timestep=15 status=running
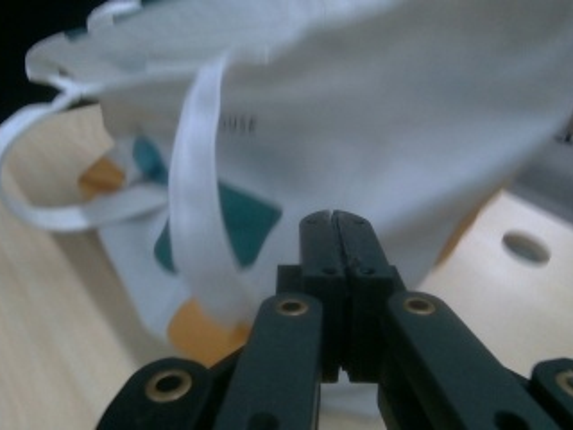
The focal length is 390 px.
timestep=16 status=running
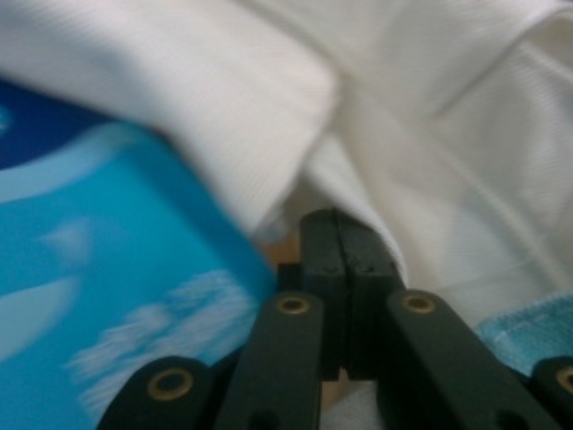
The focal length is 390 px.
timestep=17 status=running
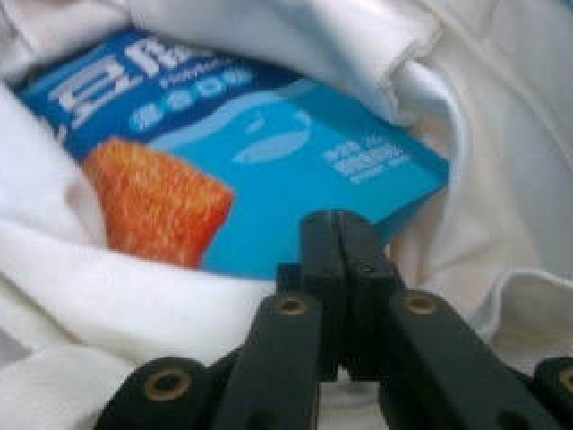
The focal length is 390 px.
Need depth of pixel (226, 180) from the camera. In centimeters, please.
roughly 13.4cm
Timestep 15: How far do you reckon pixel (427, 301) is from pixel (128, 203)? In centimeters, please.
roughly 27.9cm
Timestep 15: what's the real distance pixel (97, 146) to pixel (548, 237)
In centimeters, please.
roughly 54.4cm
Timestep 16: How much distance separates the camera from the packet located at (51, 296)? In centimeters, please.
roughly 7.6cm
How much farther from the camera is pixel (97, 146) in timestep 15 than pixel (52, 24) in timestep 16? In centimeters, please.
40.5cm
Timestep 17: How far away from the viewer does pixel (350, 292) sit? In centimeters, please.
roughly 7.7cm
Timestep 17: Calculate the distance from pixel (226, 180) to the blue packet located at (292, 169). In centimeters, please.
roughly 2.3cm
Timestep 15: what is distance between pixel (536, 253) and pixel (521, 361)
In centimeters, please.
roughly 15.6cm
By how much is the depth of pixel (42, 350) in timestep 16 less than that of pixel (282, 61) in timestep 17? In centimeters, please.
10.8cm
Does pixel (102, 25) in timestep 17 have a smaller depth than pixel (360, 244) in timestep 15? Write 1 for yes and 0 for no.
0
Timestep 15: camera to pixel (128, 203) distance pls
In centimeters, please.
roughly 30.4cm
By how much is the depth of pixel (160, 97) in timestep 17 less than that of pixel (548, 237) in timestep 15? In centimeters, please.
25.7cm
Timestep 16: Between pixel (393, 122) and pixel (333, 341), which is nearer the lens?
pixel (333, 341)
